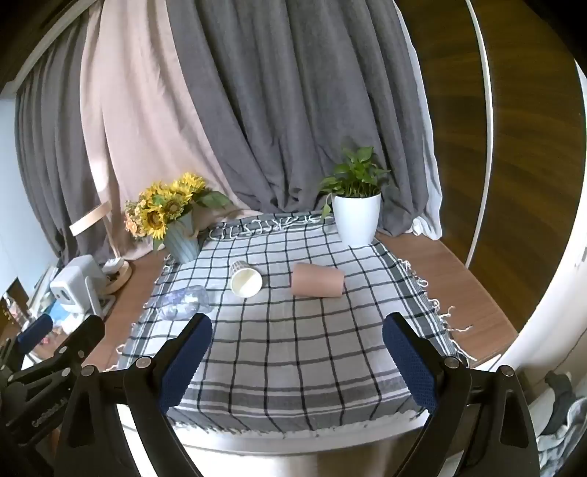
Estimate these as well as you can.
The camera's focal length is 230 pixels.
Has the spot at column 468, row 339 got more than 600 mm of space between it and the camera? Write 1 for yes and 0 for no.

0

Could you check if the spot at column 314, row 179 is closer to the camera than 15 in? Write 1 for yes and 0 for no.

0

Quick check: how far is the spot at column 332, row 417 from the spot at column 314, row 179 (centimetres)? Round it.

Somewhere around 64 cm.

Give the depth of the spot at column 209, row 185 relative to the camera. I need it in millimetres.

Approximately 706 mm.

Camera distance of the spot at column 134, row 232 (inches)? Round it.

Around 20 in.

